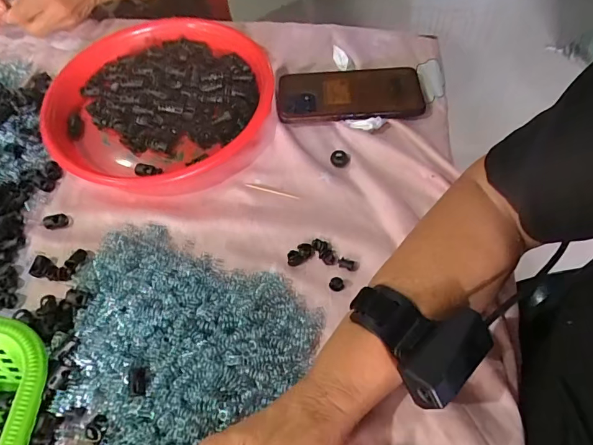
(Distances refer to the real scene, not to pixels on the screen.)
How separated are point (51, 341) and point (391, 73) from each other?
0.436 m

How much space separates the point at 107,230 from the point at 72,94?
20.2 cm

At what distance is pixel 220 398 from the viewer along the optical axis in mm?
316

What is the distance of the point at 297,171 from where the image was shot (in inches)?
17.29

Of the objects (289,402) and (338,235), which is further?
(338,235)

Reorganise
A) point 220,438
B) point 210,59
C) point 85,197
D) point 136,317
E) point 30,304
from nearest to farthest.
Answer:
point 220,438 → point 136,317 → point 30,304 → point 85,197 → point 210,59

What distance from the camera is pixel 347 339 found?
293mm

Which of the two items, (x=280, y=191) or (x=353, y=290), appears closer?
(x=353, y=290)

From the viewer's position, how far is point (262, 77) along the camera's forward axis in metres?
0.494

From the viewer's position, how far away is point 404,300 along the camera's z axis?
0.975ft

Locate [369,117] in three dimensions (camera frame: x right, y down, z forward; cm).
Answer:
(8.2, -11.8, 46.1)

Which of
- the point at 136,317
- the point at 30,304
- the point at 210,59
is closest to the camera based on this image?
the point at 136,317

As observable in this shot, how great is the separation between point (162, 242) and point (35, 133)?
0.210 meters

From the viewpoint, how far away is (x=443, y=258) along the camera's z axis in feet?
1.011

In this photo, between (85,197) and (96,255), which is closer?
(96,255)

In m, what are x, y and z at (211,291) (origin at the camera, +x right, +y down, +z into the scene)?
(-0.072, 0.059, 0.357)

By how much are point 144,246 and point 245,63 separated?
255 mm

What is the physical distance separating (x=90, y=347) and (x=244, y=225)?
6.40 inches

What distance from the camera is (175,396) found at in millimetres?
313

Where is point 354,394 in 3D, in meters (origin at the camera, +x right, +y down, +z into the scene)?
(0.039, 0.115, 0.276)

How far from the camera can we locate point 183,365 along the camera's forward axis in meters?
0.321

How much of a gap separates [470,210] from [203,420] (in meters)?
0.260

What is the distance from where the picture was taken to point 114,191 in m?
0.435
